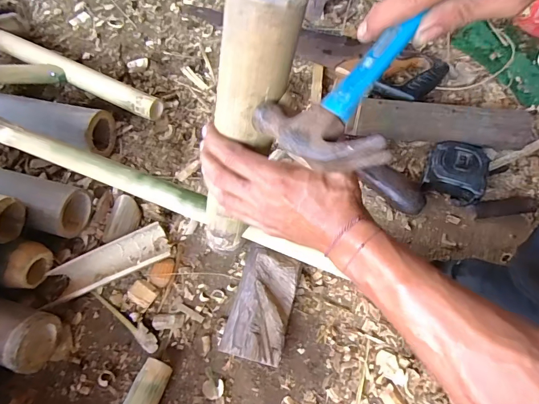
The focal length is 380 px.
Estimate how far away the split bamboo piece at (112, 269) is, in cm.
52.0
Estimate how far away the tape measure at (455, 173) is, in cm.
56.5
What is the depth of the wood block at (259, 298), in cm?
47.7
